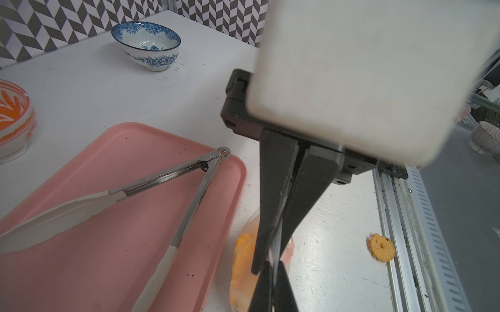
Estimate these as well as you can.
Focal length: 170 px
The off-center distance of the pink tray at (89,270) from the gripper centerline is eighteen centimetres left.
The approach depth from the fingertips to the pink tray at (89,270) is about five centimetres.
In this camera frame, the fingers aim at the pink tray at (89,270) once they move down.
